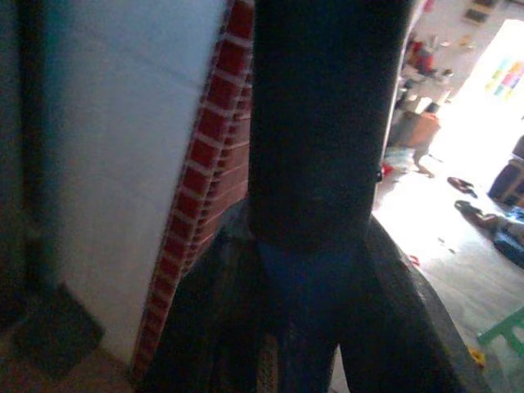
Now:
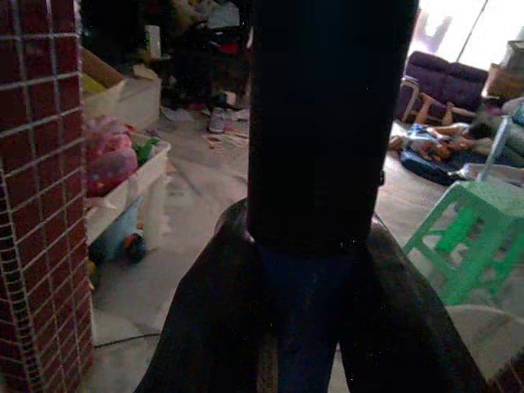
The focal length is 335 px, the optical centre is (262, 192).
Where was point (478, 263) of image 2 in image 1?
out of view
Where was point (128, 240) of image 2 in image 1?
hidden
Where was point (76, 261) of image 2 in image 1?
hidden
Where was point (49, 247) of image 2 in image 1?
hidden
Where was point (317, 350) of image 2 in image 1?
on the gripper
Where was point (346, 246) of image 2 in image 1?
on the gripper
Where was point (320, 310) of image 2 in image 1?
on the gripper
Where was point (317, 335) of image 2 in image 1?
on the gripper
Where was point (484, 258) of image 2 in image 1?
out of view
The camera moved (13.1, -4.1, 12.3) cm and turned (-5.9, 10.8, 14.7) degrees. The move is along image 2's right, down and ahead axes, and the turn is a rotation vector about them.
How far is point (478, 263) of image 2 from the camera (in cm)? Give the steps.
Match in image 1: out of view, so can't triangulate
Depth ~ 118.5 cm
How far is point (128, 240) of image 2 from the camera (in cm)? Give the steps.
Match in image 1: hidden, so can't triangulate
Depth ~ 110.3 cm
